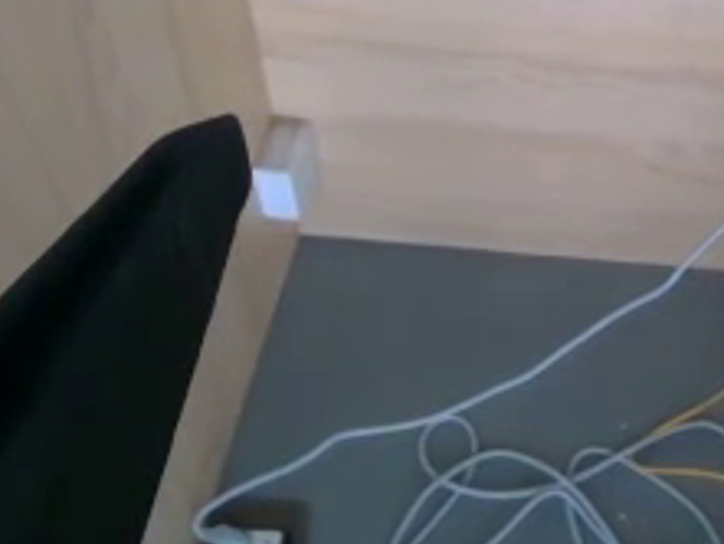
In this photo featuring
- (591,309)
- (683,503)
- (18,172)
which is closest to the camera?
(18,172)

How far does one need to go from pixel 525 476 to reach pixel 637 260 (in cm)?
31.6

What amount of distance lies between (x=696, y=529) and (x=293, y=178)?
1.873ft

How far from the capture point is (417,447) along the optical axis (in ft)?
4.052

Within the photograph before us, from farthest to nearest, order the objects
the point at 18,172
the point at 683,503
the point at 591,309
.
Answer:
the point at 591,309, the point at 683,503, the point at 18,172

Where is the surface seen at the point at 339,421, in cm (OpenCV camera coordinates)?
(-1.7, 16.6, 126.5)

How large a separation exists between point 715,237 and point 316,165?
0.477m

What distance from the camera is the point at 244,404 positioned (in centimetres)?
128.6

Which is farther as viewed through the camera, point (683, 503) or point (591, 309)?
point (591, 309)

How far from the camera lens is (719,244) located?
1.270 m

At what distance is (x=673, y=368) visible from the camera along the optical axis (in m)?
1.239

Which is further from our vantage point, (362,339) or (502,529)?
(362,339)

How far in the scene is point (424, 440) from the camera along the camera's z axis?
1236 millimetres

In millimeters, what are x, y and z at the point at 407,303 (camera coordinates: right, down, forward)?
(62, 39, 1342)

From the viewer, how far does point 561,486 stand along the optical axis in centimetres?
117.9

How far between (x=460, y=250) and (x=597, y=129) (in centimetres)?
27.4

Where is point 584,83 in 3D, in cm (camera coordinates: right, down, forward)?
(23.5, -19.6, 112.5)

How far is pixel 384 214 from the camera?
136.1 cm

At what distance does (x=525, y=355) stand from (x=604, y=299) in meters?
0.122

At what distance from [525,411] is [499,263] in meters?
0.204

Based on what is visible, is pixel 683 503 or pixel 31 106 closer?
pixel 31 106

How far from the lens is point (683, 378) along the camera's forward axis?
1.232 meters

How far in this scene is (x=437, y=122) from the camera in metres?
1.219
